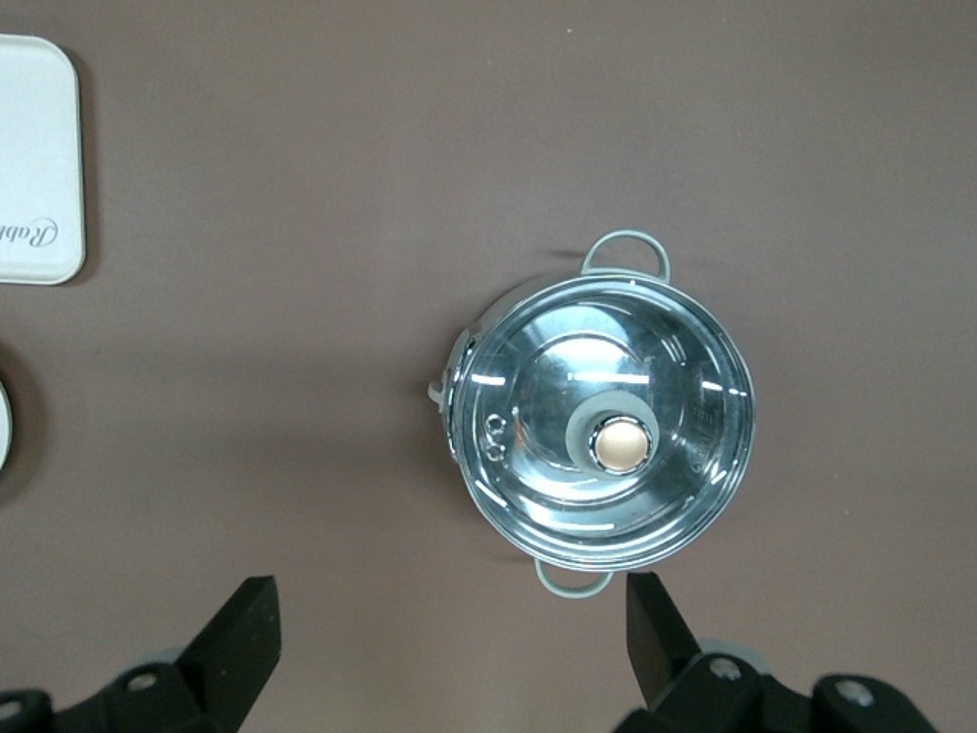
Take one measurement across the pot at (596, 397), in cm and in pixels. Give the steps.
Actual size ≈ 23.6 cm
Edges: (472, 494), (729, 339)
Size in pixels = √((729 − 472)² + (494 − 339)²) = 300 px
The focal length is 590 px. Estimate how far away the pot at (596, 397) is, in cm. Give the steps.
Depth = focal length × actual size ÷ size in pixels = 590 × 23.6 ÷ 300 = 46.4 cm
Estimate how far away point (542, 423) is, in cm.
53.7
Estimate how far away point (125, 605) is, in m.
0.601
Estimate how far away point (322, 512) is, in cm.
59.7
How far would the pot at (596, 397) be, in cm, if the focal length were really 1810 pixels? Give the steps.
Depth = focal length × actual size ÷ size in pixels = 1810 × 23.6 ÷ 300 = 142.4 cm
